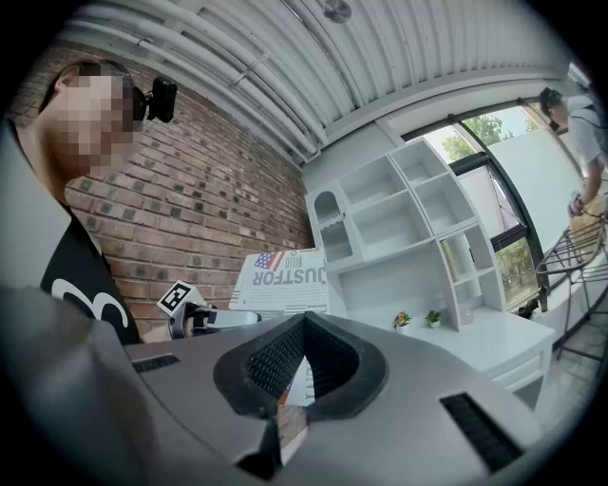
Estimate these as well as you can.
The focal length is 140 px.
- I'd like the distance from the camera to the book seen at (280, 280). Give it in centimeters. Leave out the unit.
= 24.4
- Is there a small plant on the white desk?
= Yes
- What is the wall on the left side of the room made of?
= Brick
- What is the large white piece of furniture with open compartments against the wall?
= A desk with shelves
- What depth would a depth sensor at the camera report for pixel (425, 259)? Give it in centimeters. Leave out the unit.
= 80.0
- Tell me the distance from the camera to pixel (321, 293). Give it in centimeters. Leave out the unit.
= 21.4
